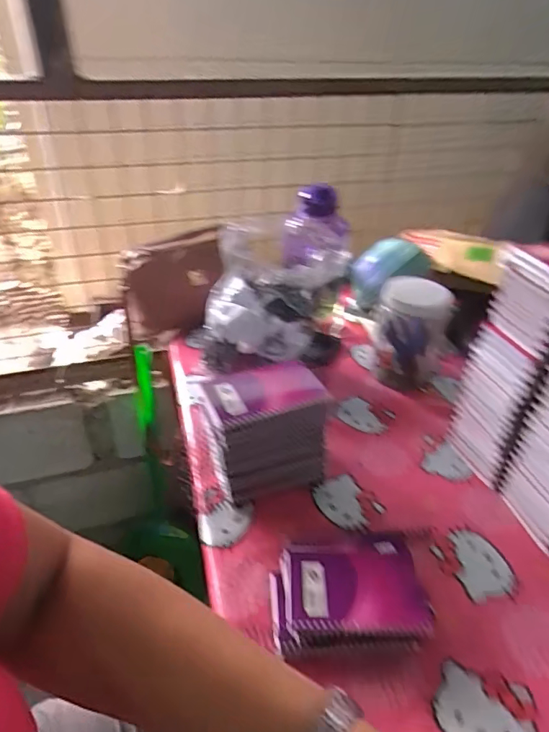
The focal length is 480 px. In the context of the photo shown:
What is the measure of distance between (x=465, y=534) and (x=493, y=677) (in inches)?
5.95

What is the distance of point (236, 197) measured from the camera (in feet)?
3.145

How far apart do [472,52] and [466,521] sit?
853 millimetres

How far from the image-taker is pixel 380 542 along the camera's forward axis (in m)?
0.509

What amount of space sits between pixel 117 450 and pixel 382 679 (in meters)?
0.848

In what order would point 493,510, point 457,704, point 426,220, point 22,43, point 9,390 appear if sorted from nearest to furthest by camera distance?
1. point 457,704
2. point 493,510
3. point 9,390
4. point 426,220
5. point 22,43

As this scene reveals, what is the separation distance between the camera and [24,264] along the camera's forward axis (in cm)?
92.8

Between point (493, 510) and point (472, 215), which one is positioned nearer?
point (493, 510)

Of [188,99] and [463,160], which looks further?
[463,160]

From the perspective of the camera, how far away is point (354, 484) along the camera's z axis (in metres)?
0.614

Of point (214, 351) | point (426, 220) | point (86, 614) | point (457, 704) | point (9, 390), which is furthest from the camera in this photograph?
point (426, 220)

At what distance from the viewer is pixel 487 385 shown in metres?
0.591

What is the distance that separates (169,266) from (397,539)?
605mm

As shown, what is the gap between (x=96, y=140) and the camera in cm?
79.9

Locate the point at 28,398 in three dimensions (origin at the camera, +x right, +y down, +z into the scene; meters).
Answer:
(-0.531, 0.069, 1.029)

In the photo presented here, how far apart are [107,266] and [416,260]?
600 mm

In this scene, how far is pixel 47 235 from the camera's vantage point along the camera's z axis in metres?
0.887

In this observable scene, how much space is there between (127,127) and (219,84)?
174 mm

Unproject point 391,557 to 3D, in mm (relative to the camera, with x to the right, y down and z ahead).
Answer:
(121, 198, 493)

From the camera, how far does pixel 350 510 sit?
580mm

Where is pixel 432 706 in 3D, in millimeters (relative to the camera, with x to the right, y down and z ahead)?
(138, 297, 417)

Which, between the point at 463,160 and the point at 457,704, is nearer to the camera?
the point at 457,704

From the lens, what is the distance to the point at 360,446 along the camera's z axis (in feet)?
2.196
